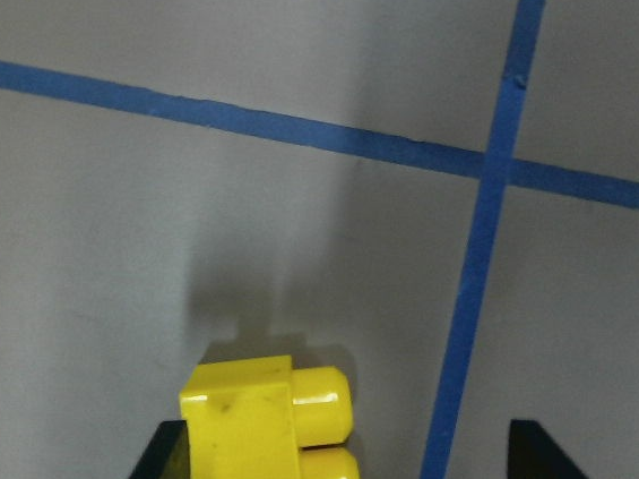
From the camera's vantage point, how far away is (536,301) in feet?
0.666

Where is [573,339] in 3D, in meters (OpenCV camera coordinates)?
(0.099, 0.039, 0.205)

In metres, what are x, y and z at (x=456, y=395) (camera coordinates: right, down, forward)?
(0.053, 0.061, 0.206)

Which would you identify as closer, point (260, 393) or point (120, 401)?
point (260, 393)

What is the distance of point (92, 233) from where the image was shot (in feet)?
0.647

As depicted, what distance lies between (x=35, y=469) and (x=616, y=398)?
9.10 inches

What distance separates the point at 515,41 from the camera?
0.194 meters

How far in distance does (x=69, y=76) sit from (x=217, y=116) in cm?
5.6

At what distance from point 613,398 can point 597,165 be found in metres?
0.091

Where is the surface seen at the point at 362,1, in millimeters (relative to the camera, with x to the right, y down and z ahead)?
(16, -87, 191)

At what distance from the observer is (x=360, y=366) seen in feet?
0.671

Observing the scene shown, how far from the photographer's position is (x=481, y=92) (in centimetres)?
19.5

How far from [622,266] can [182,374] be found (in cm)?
17.4

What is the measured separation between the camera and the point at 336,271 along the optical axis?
200 mm

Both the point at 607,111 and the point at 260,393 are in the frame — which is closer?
the point at 260,393

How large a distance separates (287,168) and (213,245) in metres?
0.041

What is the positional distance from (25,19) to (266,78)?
90 mm

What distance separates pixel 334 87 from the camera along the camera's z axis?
0.636 feet

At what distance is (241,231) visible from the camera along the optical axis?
0.198 meters

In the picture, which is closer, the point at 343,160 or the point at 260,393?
the point at 260,393

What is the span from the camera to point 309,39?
7.56 inches
